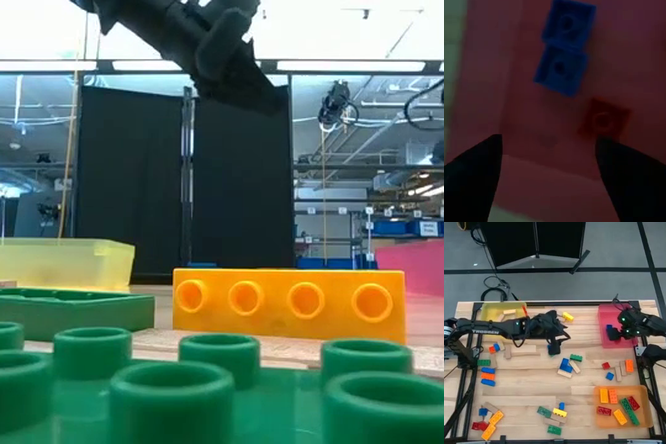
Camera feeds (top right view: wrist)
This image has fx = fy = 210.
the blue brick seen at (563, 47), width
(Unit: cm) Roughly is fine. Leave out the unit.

3

